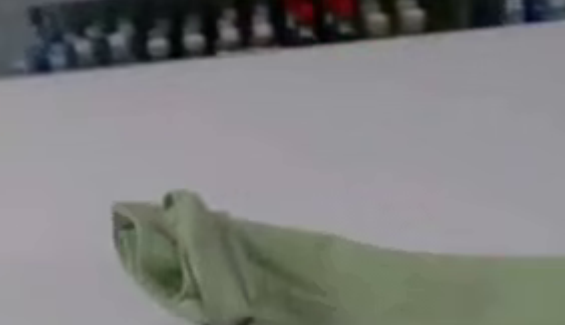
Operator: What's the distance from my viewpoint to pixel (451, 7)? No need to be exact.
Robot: About 127 centimetres
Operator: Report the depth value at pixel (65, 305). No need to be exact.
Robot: About 33 centimetres
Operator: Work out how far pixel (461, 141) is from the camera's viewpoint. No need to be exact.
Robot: About 45 centimetres
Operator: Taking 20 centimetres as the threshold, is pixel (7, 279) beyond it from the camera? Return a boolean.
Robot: True
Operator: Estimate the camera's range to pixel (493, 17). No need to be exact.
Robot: About 124 centimetres
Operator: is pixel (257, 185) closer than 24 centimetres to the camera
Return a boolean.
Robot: False
